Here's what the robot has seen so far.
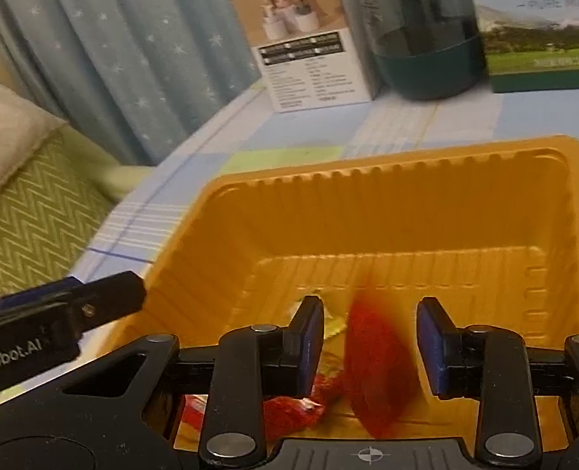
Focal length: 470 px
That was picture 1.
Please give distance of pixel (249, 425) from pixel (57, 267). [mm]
1116 millimeters.

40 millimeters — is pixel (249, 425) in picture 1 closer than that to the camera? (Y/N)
N.

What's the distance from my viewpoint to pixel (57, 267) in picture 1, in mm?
1036 millimeters.

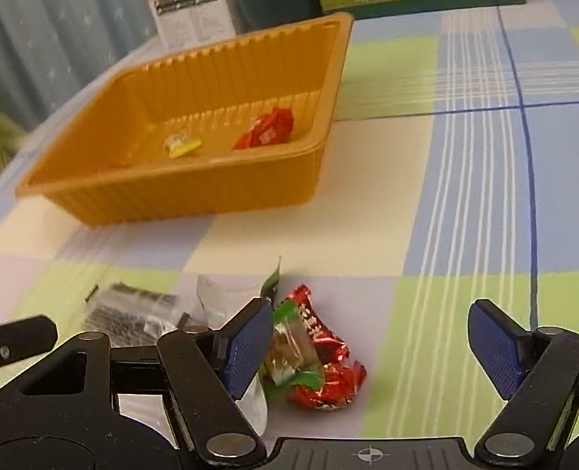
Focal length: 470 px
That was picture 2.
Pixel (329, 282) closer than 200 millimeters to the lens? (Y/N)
N.

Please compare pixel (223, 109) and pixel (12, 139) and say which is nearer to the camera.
Pixel (223, 109).

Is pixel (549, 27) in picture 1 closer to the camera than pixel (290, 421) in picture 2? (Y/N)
N.

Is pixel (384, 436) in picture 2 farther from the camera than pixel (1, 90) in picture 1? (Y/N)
N.

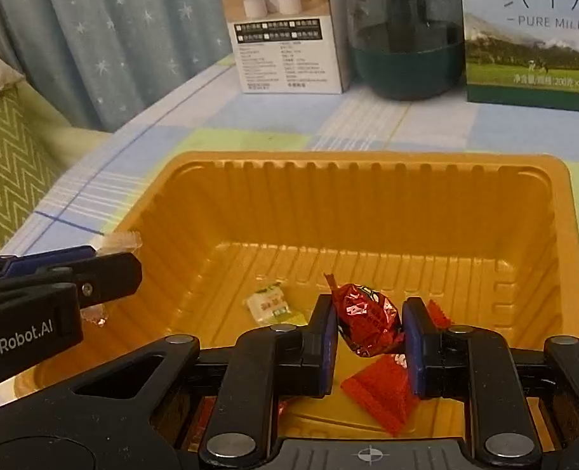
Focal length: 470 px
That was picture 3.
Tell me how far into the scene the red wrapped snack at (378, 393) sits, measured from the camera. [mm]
224 millimeters.

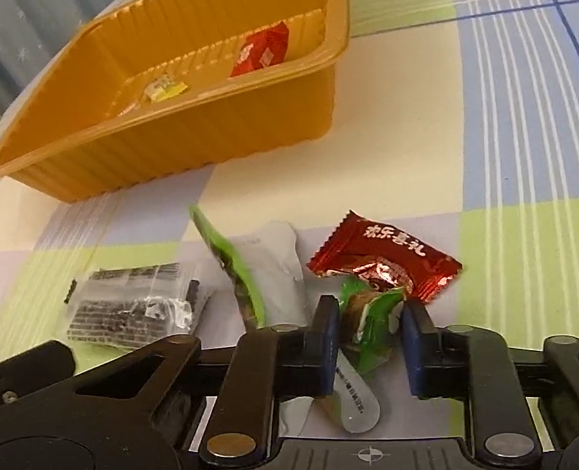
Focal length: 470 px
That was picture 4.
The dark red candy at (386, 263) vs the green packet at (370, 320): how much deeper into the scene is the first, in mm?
42 millimeters.

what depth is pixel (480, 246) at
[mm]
178 millimeters.

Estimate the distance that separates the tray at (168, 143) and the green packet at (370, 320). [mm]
168 millimeters.

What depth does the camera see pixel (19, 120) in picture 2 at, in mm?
1315 millimeters.

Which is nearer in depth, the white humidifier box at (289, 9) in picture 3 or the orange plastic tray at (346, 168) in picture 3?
The orange plastic tray.

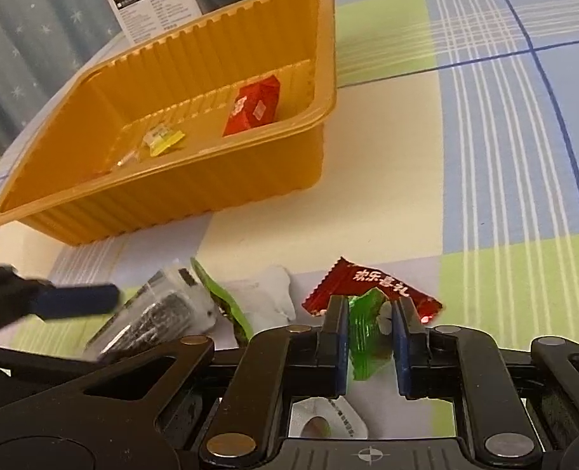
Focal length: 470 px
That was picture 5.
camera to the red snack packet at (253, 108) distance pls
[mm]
318 millimeters.

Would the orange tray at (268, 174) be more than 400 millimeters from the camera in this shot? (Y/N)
N.

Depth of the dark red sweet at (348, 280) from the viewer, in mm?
206 millimeters.

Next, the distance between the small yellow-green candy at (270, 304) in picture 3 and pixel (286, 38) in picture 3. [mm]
329 millimeters.

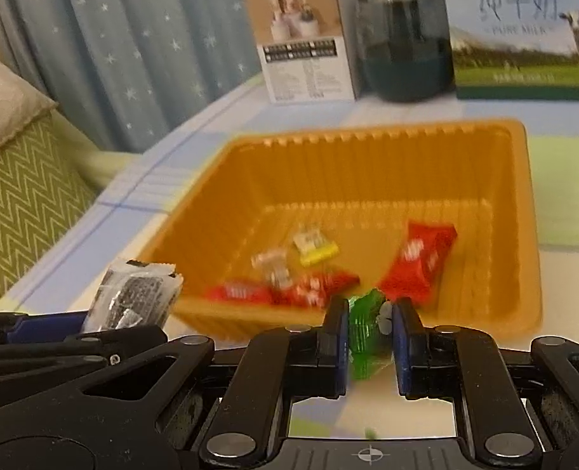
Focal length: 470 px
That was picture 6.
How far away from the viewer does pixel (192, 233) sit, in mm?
381 millimeters.

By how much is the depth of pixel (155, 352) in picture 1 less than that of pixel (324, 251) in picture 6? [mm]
283 millimeters.

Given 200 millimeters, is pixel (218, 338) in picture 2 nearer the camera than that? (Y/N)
Y.

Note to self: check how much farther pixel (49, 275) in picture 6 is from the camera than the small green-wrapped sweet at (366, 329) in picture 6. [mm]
345 millimeters.

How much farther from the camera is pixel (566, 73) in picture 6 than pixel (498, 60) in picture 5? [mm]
158 millimeters.

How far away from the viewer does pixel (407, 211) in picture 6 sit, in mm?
394 millimeters.

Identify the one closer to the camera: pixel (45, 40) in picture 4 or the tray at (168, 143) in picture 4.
The tray at (168, 143) in picture 4.

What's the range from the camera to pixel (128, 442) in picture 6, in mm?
60 millimeters.

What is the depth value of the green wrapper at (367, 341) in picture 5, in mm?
136 millimeters.

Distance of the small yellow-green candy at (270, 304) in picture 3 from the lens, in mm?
288 millimeters.

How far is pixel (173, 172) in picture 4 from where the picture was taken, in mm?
290 millimeters.

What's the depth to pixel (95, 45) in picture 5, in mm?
944 millimeters.

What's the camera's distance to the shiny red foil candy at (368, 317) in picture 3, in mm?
134 millimeters.

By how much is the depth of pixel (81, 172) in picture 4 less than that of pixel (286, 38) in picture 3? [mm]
208 millimeters.

